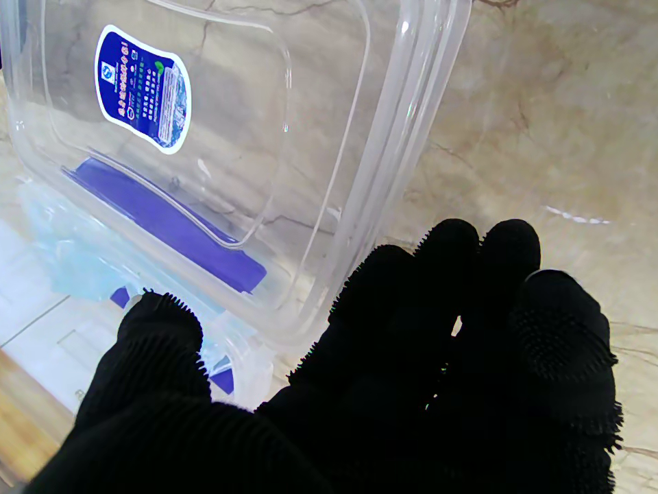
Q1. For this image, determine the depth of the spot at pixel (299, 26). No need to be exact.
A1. The depth of the spot at pixel (299, 26) is 16 cm.

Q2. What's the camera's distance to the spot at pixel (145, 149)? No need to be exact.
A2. From the viewpoint of this photo, the spot at pixel (145, 149) is 27 cm away.

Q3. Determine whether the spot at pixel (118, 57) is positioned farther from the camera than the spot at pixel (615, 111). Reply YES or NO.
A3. YES

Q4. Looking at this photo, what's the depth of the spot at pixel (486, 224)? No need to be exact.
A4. The distance from the camera to the spot at pixel (486, 224) comes out to 15 cm.

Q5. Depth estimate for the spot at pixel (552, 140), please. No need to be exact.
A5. The distance from the camera to the spot at pixel (552, 140) comes out to 12 cm.

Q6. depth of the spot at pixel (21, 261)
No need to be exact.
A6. The estimated depth of the spot at pixel (21, 261) from the camera is 61 cm.

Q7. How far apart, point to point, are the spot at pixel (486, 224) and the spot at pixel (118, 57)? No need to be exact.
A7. The distance of the spot at pixel (486, 224) from the spot at pixel (118, 57) is about 23 cm.

